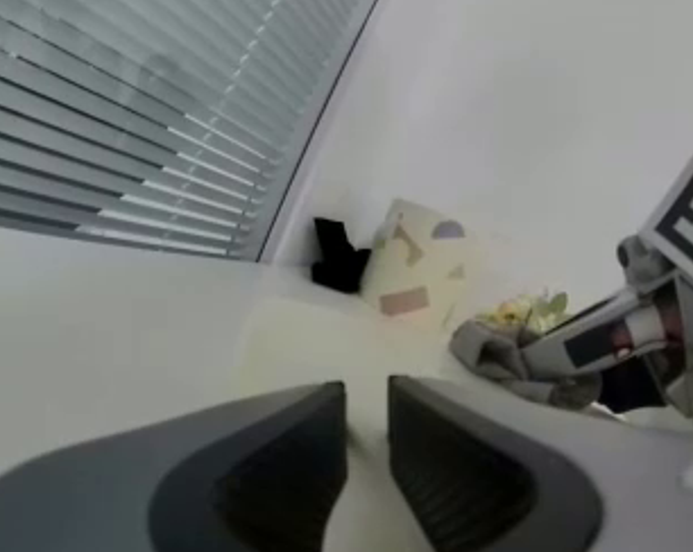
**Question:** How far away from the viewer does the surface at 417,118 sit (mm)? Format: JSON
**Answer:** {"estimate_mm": 690}

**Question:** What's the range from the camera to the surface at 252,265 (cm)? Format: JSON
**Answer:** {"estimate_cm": 49.2}

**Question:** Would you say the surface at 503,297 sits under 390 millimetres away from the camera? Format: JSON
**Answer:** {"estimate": false}

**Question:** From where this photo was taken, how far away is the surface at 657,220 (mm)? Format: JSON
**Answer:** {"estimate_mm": 152}

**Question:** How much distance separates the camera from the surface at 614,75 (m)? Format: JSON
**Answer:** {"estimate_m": 0.513}

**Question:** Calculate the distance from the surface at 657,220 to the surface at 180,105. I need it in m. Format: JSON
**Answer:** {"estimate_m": 0.448}

